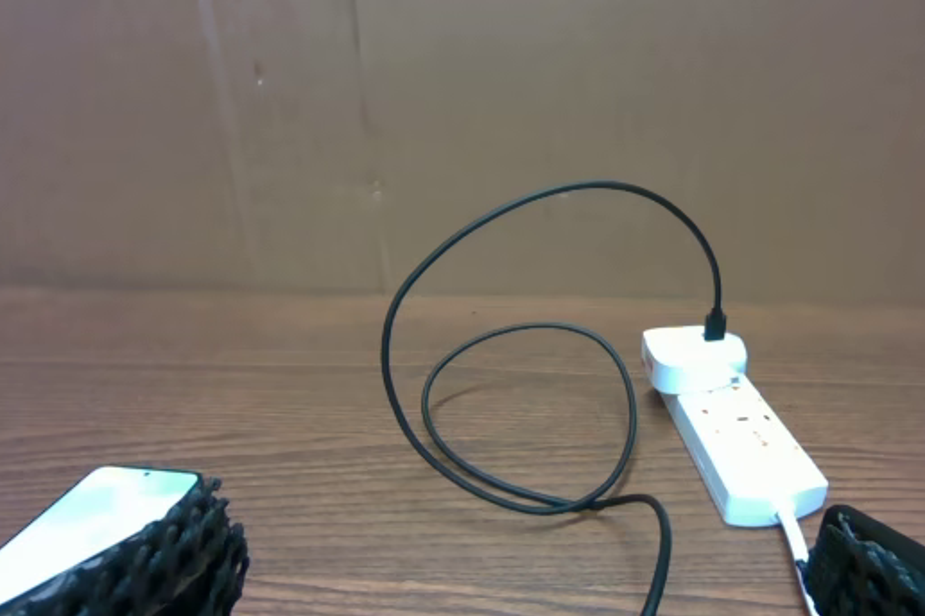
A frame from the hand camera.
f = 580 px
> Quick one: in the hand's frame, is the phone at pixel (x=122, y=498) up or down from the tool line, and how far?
6.6 inches down
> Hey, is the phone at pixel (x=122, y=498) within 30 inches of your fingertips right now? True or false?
true
